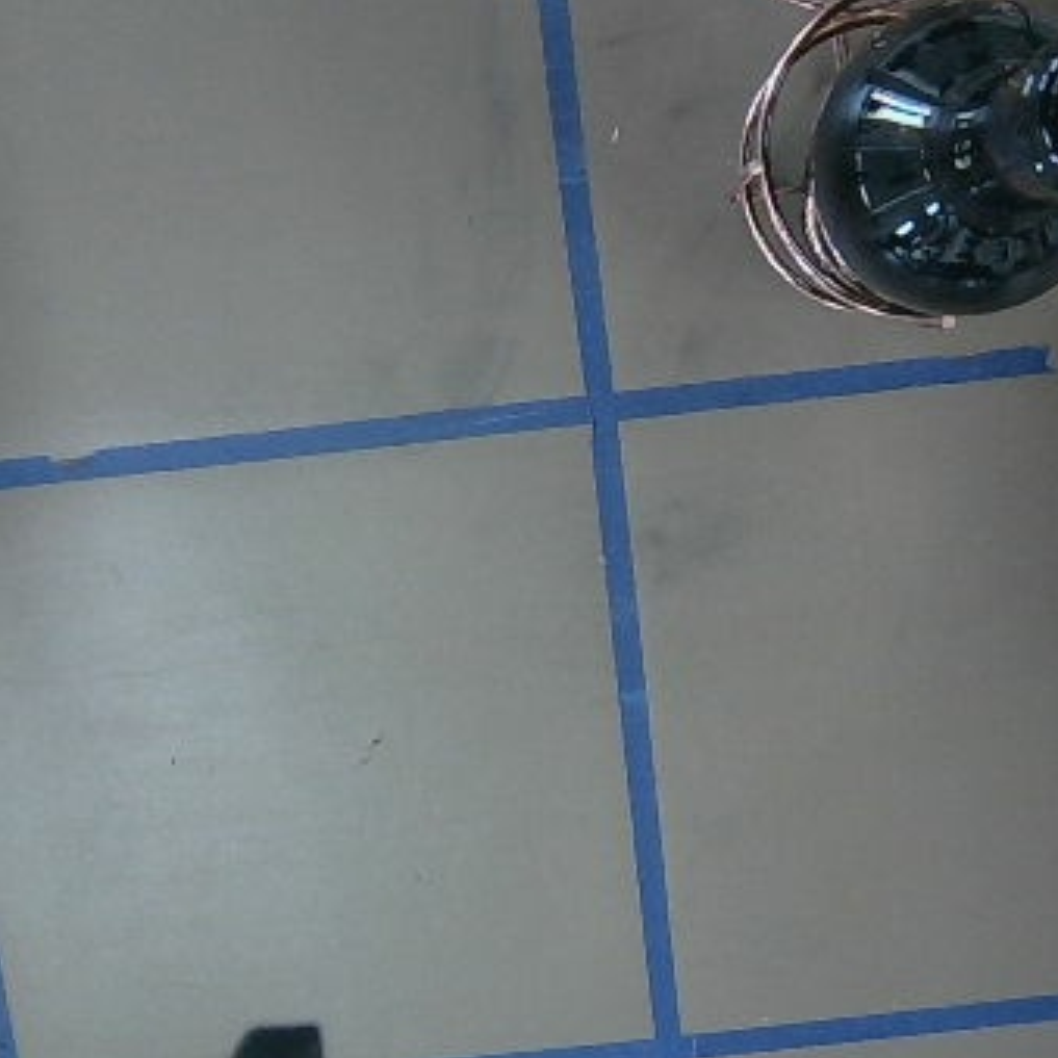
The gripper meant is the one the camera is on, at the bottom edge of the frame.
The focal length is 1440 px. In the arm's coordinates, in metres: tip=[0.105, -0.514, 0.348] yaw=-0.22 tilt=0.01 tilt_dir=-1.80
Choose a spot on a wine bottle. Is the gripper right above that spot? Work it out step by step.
Wine bottle: pixel (978, 142)
Going straight down, the gripper lands at: (687, 577)
Error right in the picture ~ 0.054 m
Error up in the picture ~ 0.118 m
Picture right, in the arm's axes = (cos(yaw), sin(yaw)) = (cos(-0.22), sin(-0.22)) = (0.976, -0.218)
Picture up, in the arm's axes = (-sin(yaw), cos(yaw)) = (0.218, 0.976)
Move = error right * picture right + error up * picture up = 0.054 * (0.976, -0.218) + 0.118 * (0.218, 0.976) = (0.078, 0.103) m
Goal = tip + move = (0.105, -0.514) + (0.078, 0.103) = (0.183, -0.411) m
Length of the move = sqrt(0.078**2 + 0.103**2) = 0.129 m
Lined up (within 0.02 m)? 0.129 >= 0.02, so no
